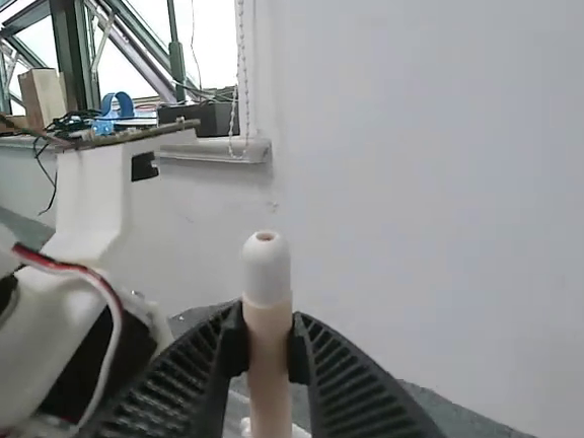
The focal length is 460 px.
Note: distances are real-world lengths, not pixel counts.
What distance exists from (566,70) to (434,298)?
0.794 ft

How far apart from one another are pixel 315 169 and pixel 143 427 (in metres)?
0.505

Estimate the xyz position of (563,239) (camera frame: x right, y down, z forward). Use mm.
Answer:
(226, 17, 379)

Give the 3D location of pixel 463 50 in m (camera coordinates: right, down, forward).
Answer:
(0.157, -0.154, 0.418)

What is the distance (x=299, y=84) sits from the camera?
22.56 inches

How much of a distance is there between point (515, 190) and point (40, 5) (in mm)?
1463

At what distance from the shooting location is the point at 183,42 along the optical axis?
909mm

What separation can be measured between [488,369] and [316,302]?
23.3 cm

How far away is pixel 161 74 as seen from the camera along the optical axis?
3.469ft

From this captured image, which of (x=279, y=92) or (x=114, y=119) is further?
(x=114, y=119)

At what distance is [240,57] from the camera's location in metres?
0.640

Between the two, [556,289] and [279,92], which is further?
[279,92]

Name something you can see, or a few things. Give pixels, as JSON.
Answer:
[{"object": "pen", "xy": [267, 317]}]

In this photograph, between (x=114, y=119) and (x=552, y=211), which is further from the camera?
(x=114, y=119)

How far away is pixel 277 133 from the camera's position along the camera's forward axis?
0.615 meters

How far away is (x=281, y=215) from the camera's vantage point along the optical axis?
2.085 feet

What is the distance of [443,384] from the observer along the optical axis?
0.484 metres

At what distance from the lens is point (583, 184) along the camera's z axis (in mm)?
362
